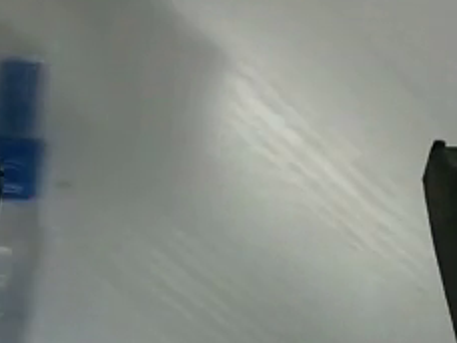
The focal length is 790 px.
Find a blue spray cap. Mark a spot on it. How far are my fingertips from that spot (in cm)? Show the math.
Where the fingertips would meet: at (208, 165), depth ≈ 14.9 cm
Blue spray cap: at (7, 131), depth ≈ 22.7 cm
Forward = object depth - fingertip depth = 22.7 - 14.9 = 7.8 cm
Right of the fingertips ≈ -6.2 cm
Down from the fingertips ≈ 0.0 cm
Distance = √(forward² + right² + down²) = √(7.8² + (-6.2)² + 0.0²) = 10.0 cm
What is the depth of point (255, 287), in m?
0.258
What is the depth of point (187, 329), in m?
0.253
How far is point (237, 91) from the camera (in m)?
0.252
